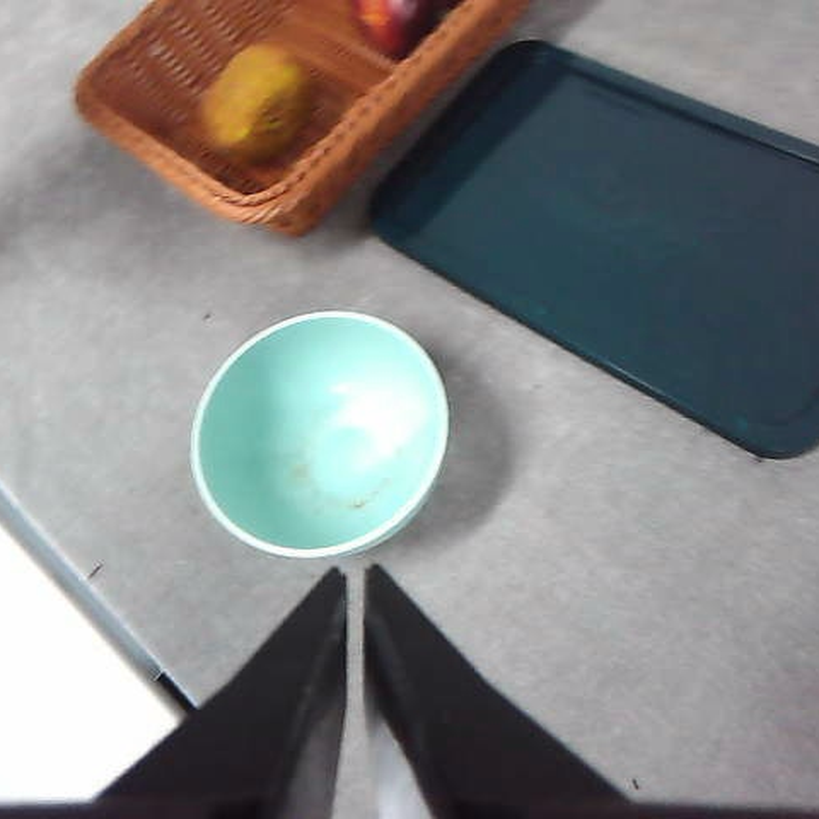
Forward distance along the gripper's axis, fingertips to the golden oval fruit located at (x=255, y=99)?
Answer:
36.8 cm
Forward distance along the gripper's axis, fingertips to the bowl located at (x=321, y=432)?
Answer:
26.7 cm
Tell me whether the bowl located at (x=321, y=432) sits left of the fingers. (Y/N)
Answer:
Y
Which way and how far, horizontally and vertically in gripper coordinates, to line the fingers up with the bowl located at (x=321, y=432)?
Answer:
1.6 cm to the left / 8.6 cm down
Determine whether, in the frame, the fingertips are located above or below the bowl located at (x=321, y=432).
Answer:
below
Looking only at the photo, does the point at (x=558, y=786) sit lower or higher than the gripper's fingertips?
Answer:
lower
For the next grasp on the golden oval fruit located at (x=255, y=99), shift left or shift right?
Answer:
left
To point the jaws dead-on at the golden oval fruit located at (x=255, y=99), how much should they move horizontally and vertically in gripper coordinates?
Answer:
5.5 cm to the left / 7.6 cm up
